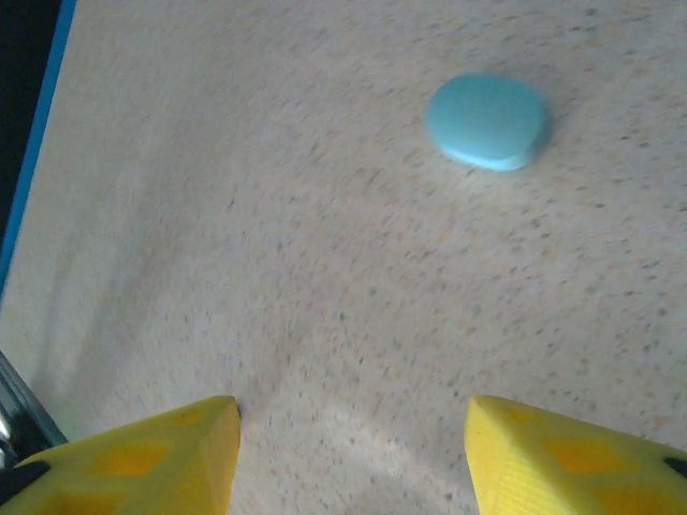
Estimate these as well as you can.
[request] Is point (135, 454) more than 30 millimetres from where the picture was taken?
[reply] yes
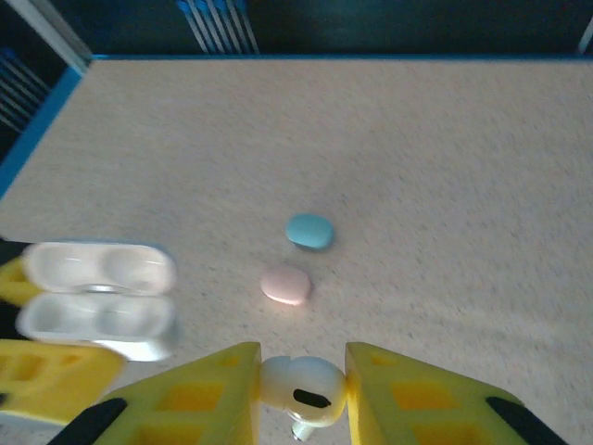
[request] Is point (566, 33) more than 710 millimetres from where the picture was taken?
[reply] no
